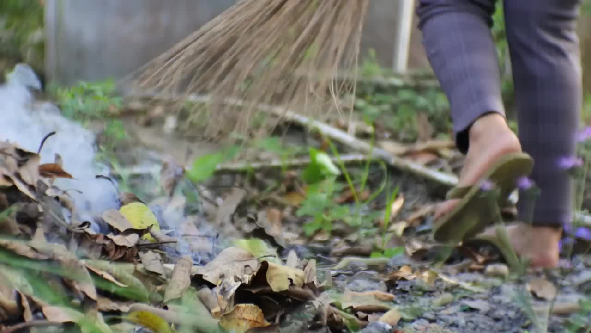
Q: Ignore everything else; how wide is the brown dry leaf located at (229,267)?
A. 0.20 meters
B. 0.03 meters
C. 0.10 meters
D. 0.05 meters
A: D
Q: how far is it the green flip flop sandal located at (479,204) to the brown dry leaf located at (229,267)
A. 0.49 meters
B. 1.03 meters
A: A
